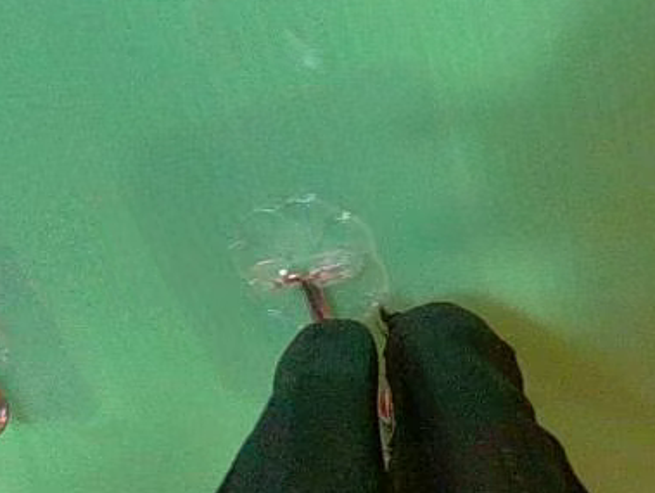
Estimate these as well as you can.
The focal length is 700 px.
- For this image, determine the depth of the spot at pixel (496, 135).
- 4.0 inches or so.
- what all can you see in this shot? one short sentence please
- there are two dark gripper fingers, a clear round piece with a metal part, a green surface, and a bit of something shiny at the left edge.
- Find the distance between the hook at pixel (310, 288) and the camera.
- Somewhere near 4.9 inches.
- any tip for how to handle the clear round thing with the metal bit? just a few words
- grip the metal part gently
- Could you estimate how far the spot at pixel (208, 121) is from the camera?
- The depth is 4.6 inches.
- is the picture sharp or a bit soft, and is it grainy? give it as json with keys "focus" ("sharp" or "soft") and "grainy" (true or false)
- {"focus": "soft", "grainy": true}
